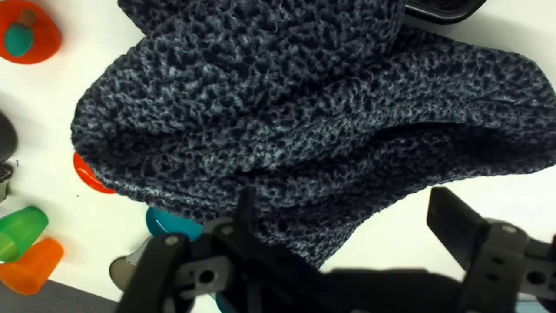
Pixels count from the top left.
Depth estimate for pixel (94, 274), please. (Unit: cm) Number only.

67.4

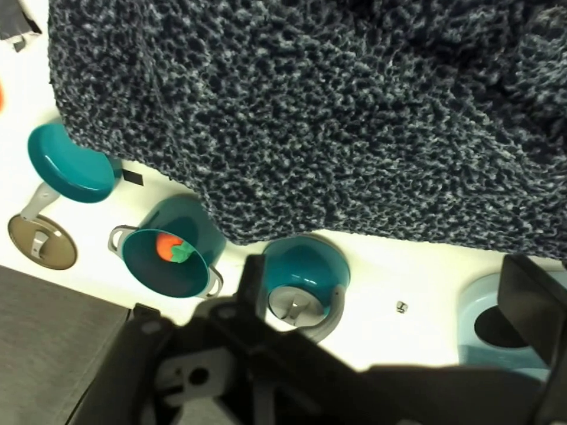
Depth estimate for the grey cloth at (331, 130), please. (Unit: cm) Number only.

35.7

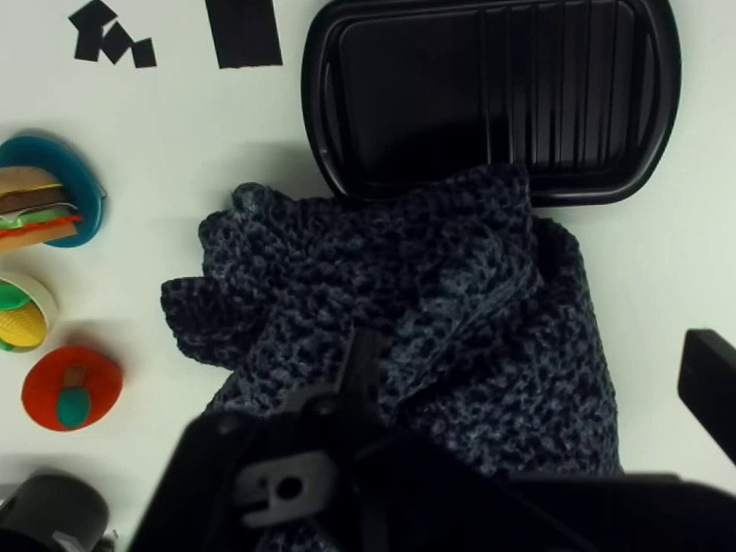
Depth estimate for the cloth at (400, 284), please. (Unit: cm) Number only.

34.3

